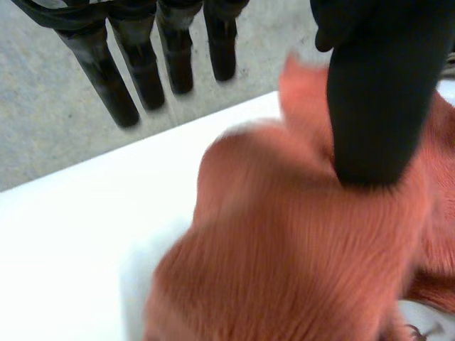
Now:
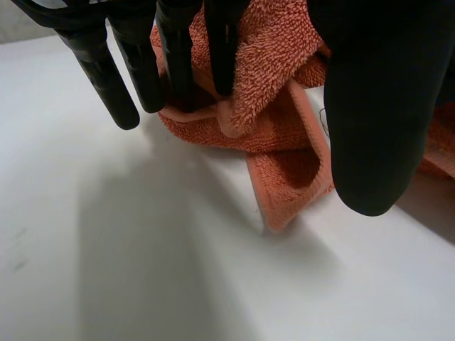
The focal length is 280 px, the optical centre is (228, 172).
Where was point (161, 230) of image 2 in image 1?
out of view
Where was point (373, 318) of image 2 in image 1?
out of view
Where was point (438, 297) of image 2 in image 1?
out of view
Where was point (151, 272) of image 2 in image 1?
out of view
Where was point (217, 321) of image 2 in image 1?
out of view
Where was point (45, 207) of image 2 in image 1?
out of view
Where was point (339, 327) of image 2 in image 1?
out of view
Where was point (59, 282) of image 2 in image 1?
out of view
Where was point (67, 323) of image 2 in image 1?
out of view
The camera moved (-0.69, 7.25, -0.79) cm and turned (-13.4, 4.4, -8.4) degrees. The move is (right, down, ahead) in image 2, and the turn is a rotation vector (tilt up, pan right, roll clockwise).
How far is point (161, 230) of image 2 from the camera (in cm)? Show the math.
Match in image 1: out of view, so can't triangulate
Depth by eye ≈ 23.2 cm
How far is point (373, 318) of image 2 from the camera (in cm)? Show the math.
Match in image 1: out of view, so can't triangulate
Depth by eye ≈ 18.7 cm
